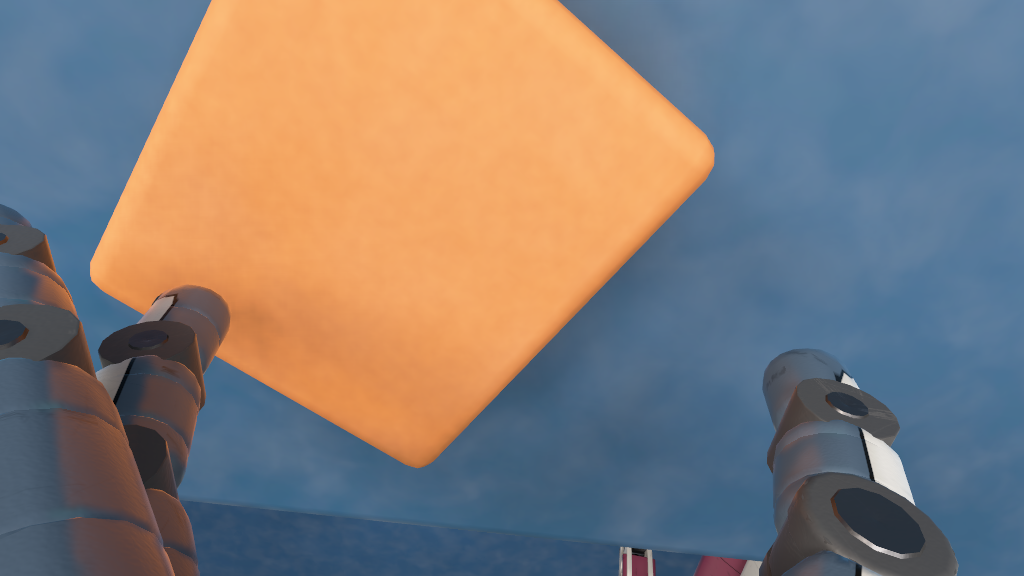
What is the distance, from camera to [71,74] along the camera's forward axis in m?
0.214

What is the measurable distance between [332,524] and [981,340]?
56.92 inches

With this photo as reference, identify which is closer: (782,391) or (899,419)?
(782,391)

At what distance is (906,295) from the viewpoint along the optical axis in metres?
0.246

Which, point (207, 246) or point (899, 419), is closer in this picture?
point (207, 246)

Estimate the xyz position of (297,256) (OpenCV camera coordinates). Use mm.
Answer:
(-58, -9, 148)

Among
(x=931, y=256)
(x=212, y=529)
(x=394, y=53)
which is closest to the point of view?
(x=394, y=53)

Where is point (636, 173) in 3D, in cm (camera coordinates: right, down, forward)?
(3.1, -2.8, 13.5)

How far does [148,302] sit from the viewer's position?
0.155 m

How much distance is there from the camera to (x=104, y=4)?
0.203m

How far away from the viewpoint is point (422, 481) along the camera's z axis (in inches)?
12.04

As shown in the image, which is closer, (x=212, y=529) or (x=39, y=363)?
(x=39, y=363)

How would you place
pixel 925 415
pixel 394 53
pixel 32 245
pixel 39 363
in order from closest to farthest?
pixel 39 363, pixel 32 245, pixel 394 53, pixel 925 415

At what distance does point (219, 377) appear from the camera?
0.278 m

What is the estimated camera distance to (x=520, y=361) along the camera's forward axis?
0.162m

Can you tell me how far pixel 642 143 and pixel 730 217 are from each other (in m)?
0.118

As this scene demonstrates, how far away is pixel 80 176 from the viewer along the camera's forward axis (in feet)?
0.763

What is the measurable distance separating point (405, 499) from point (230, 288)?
201 millimetres

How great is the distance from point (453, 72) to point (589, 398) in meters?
0.192

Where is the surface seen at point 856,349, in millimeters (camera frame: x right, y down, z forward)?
(164, 29, 259)

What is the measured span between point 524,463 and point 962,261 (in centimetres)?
22.6

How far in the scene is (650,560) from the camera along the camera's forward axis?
0.886 metres

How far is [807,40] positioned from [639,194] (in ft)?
0.397
